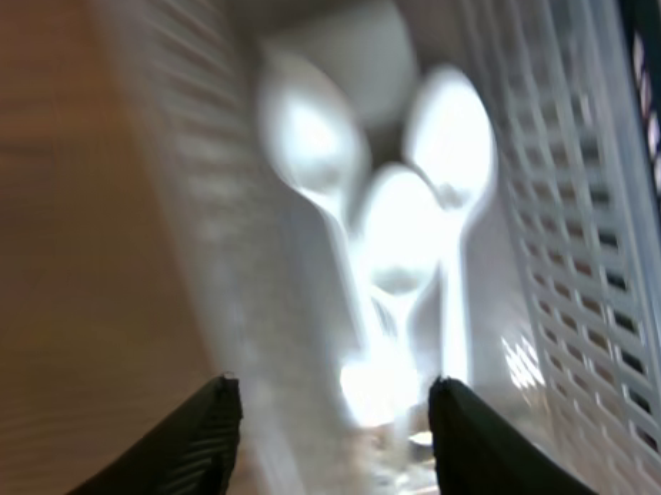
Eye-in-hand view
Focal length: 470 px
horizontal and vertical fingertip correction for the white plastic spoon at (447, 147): Right: 52 mm, then up: 20 mm
